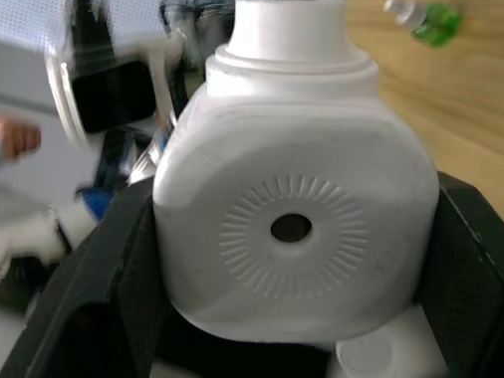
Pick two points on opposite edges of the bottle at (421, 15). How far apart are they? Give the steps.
Actual size ≈ 3.8 cm
Opposite edges: (412, 34), (428, 3)
Apparent size = √((428 − 412)² + (34 − 3)²) = 35 px
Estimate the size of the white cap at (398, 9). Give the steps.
Actual size ≈ 4.7 cm
Opposite edges: (384, 4), (424, 19)
Apparent size = √((424 − 384)² + (19 − 4)²) = 43 px
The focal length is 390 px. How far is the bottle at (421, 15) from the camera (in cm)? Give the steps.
Depth = focal length × actual size ÷ apparent size = 390 × 3.8 ÷ 35 = 42.3 cm
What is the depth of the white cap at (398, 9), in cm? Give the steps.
Depth = focal length × actual size ÷ apparent size = 390 × 4.7 ÷ 43 = 42.6 cm
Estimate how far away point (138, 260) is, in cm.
6.9
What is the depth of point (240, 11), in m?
0.074
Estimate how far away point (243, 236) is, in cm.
7.7
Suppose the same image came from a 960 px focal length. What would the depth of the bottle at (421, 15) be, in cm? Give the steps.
Depth = focal length × actual size ÷ apparent size = 960 × 3.8 ÷ 35 = 104.2 cm
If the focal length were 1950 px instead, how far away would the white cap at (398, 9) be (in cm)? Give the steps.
Depth = focal length × actual size ÷ apparent size = 1950 × 4.7 ÷ 43 = 213.1 cm
